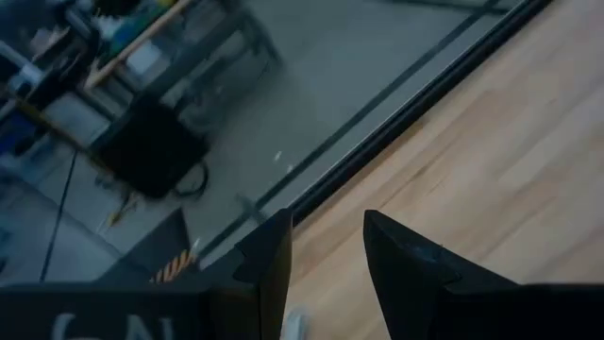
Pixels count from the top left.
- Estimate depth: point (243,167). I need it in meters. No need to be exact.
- Approximately 1.97m.
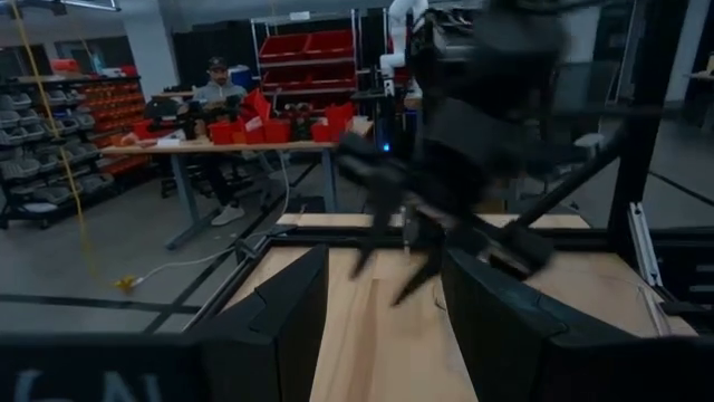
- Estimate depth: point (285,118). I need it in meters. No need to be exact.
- Approximately 2.33m.
